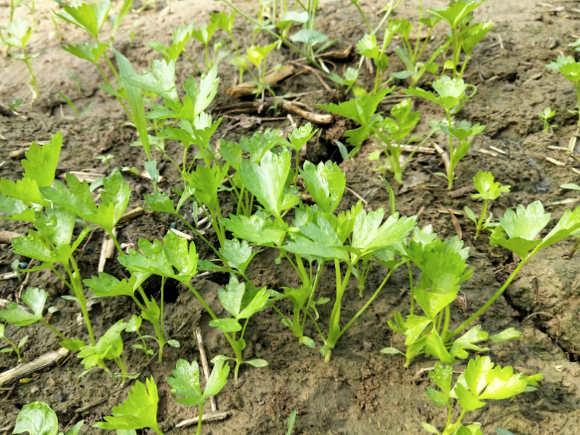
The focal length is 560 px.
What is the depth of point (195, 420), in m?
0.252
